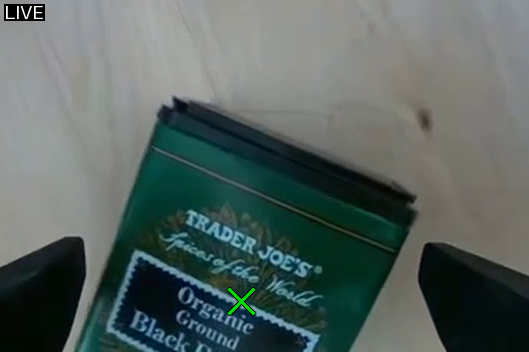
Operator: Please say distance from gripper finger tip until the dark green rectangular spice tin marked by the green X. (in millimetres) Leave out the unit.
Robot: 15
